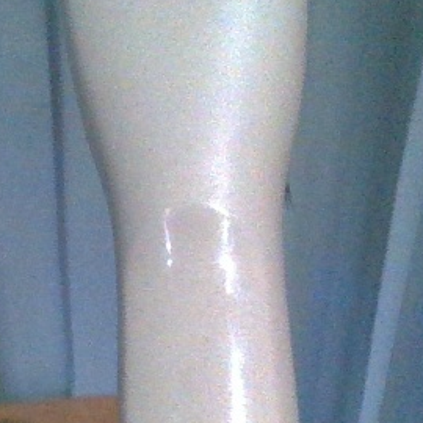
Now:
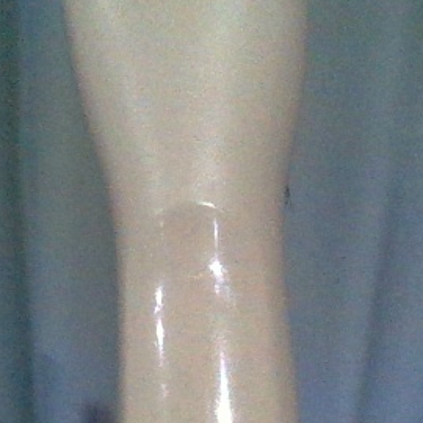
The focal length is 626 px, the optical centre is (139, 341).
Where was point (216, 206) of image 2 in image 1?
moved
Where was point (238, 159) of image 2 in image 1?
moved
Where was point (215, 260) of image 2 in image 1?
moved
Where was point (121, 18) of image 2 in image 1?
moved
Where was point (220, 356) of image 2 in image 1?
moved
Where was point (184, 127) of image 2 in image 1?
moved
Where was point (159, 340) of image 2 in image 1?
moved
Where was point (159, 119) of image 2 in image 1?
moved
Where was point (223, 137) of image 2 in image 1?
moved
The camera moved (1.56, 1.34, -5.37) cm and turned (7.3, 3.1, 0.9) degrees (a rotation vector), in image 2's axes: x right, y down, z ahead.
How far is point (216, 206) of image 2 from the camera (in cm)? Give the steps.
In image 1: it moved, so can't triangulate
Depth ≈ 8.1 cm
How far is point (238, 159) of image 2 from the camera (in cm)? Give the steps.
In image 1: it moved, so can't triangulate
Depth ≈ 8.4 cm
